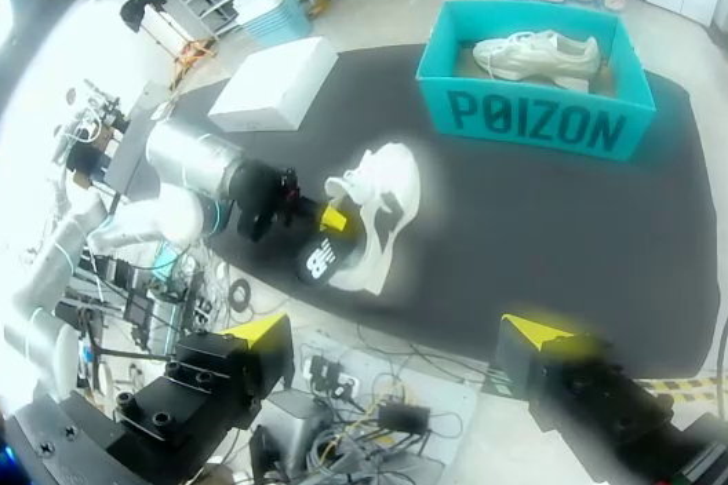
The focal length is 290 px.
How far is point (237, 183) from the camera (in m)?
0.388
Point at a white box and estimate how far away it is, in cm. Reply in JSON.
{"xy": [272, 93], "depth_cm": 67.3}
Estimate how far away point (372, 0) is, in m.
2.377
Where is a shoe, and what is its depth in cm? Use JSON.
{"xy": [550, 55], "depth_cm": 45.9}
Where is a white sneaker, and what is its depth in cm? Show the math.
Pixel: (382, 186)
Opposite edges: (370, 151), (377, 294)
Size in the image = sqrt((377 - 370)^2 + (294 - 151)^2) = 143 px
True size: about 25.1 cm
Distance = focal length * true size / size in the image = 290 * 25.1 / 143 = 50.9 cm
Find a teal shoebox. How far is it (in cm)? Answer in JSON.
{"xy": [523, 113], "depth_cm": 43.4}
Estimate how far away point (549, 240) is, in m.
0.437
